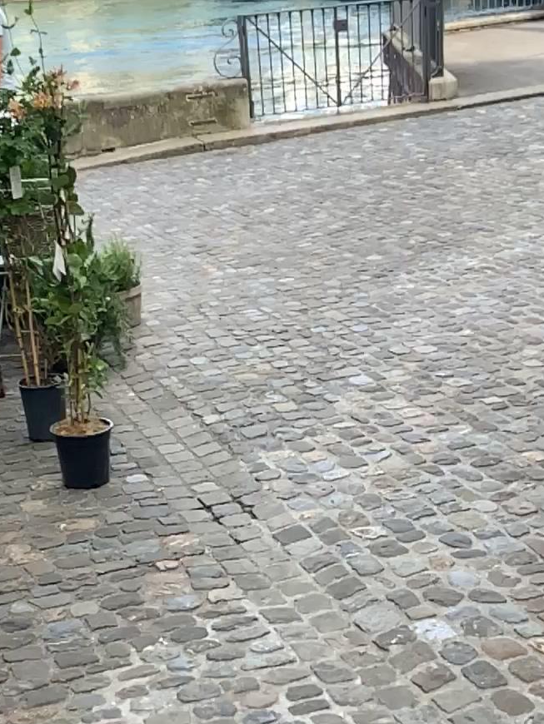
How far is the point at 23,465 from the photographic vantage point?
15.1 ft

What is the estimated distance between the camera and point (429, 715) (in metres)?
2.83

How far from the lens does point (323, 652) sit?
10.3 ft

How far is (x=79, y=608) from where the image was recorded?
3.48 metres

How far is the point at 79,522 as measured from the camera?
4069 mm

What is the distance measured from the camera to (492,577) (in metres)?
3.46

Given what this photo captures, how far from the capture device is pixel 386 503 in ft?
13.2
